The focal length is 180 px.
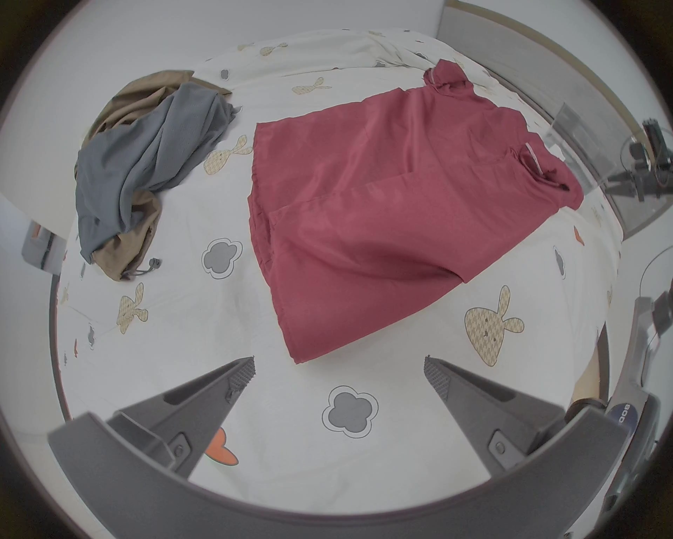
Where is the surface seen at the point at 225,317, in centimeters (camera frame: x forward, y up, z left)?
(15.1, -4.4, 10.3)

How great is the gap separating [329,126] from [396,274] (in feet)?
0.753

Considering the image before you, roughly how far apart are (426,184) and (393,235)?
7.7 centimetres

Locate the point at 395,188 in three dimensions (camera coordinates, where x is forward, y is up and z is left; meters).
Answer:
(0.169, 0.083, -0.060)

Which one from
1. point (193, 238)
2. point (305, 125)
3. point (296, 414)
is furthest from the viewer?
point (305, 125)

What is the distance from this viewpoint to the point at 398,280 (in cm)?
14.2

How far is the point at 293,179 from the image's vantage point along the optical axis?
189 mm

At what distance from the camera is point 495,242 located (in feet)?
0.484

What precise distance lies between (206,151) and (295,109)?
0.551ft

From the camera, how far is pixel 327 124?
22.1 cm

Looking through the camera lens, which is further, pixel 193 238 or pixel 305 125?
pixel 305 125

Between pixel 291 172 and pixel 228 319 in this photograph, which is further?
pixel 291 172

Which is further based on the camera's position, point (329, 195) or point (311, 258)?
point (329, 195)

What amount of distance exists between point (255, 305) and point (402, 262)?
0.439ft

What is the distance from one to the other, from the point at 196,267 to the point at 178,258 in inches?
1.40

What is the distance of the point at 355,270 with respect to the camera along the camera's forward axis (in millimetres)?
148

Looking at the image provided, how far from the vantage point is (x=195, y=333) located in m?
0.146

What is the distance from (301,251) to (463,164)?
233mm

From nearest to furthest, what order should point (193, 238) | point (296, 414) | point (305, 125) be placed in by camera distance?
point (296, 414) → point (193, 238) → point (305, 125)

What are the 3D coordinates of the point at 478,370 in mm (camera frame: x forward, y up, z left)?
(128, -93, -132)

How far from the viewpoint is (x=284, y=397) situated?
130 mm

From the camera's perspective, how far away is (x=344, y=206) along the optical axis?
168 millimetres

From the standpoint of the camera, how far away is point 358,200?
6.67 inches
